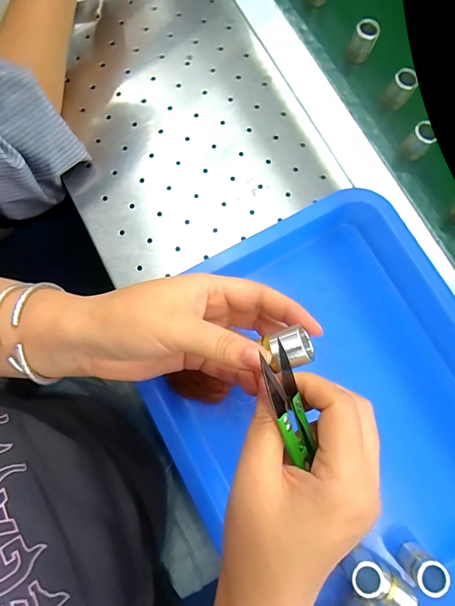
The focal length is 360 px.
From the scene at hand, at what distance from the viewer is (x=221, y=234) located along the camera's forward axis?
1.113 feet

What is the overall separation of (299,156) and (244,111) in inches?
2.87

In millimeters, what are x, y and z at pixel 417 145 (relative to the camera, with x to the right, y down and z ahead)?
(181, -150, 339)

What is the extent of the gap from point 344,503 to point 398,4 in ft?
1.91

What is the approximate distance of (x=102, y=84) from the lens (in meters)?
0.36

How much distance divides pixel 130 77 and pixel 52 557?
0.41 metres

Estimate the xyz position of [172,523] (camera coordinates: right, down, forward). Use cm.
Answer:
(-6.7, 26.8, 43.3)

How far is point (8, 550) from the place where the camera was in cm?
18.5

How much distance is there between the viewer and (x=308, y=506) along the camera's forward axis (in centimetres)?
15.6

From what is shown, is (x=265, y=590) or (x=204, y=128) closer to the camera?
(x=265, y=590)

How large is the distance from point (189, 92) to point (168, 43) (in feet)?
0.21

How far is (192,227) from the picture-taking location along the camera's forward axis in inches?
13.30

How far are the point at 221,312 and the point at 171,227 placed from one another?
0.473 feet

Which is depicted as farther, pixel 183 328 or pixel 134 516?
pixel 134 516

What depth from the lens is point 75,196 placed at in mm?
364

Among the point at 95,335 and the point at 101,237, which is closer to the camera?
the point at 95,335

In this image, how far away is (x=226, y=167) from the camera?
34.8cm

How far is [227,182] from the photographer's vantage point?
34.3 cm

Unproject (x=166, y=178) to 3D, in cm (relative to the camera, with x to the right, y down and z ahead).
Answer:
(-5.9, -12.0, 34.4)

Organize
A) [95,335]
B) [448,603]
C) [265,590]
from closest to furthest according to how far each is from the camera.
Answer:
[265,590], [95,335], [448,603]

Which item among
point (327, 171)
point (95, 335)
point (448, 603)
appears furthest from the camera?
point (327, 171)

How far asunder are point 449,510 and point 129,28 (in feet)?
1.80

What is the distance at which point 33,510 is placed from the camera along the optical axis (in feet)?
0.69
